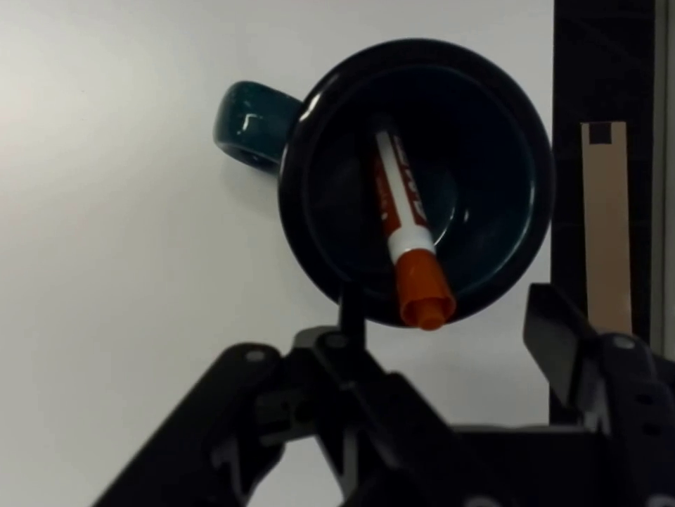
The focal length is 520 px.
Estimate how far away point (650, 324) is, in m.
1.09
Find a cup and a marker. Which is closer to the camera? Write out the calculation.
Cup: at (461, 111), depth ≈ 21.8 cm
Marker: at (427, 300), depth ≈ 17.8 cm
Comparison: 17.8 < 21.8
Closer to the camera: marker
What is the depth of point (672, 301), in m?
1.06
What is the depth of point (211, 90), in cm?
25.9
